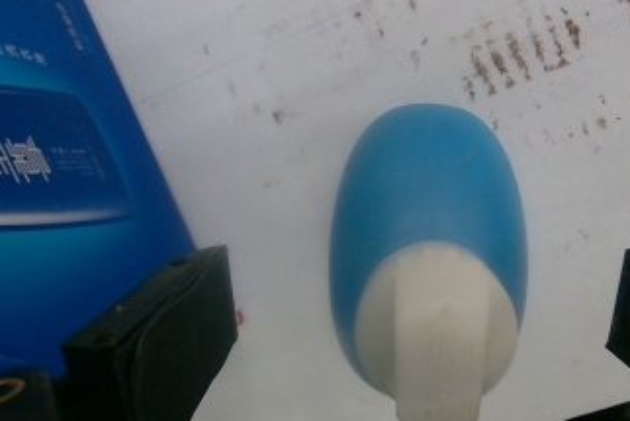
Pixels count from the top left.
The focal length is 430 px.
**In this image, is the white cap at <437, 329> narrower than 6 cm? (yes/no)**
Yes

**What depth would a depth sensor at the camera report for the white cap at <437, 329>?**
7.7 cm, roughly.

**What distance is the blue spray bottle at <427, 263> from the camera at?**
Somewhere near 8.5 cm.

